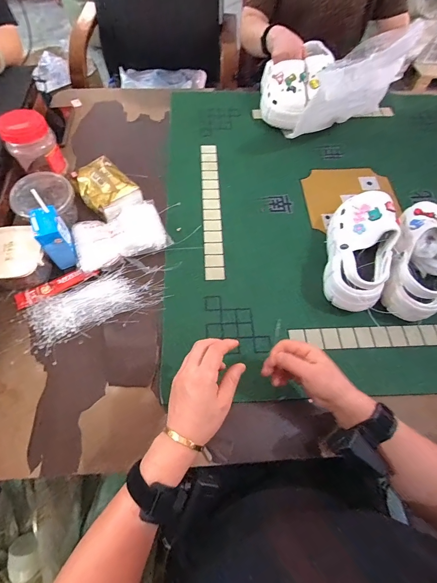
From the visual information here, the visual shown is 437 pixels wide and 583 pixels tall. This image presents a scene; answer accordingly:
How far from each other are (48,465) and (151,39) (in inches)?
58.20

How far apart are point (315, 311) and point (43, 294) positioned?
516 mm

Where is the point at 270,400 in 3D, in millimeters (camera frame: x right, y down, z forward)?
(86, 182, 506)

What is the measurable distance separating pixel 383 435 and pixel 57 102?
107.4 cm

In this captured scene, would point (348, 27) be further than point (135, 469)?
Yes

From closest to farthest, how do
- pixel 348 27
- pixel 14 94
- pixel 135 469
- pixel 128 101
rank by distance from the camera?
pixel 135 469
pixel 14 94
pixel 128 101
pixel 348 27

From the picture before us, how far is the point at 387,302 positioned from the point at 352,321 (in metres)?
0.071

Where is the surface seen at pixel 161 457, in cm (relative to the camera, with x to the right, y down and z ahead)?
(-6.3, 18.3, 33.7)

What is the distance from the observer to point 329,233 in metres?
0.624

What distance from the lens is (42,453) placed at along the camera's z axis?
46.6cm

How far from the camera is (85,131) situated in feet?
2.664

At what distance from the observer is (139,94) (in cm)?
85.6

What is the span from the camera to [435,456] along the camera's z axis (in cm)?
39.6

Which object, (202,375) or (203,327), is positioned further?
(203,327)

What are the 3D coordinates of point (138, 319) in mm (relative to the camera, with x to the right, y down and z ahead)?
(-148, 53, 563)

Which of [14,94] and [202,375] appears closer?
[202,375]

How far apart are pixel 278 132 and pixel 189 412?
2.491 feet

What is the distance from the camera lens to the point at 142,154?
79.4 cm

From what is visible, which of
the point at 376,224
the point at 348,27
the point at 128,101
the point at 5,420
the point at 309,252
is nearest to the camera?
the point at 5,420

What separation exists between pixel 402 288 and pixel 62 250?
0.613 m

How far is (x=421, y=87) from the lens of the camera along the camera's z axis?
1.861 m

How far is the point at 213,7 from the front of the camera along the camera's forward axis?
3.630 feet

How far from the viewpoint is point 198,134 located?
805mm
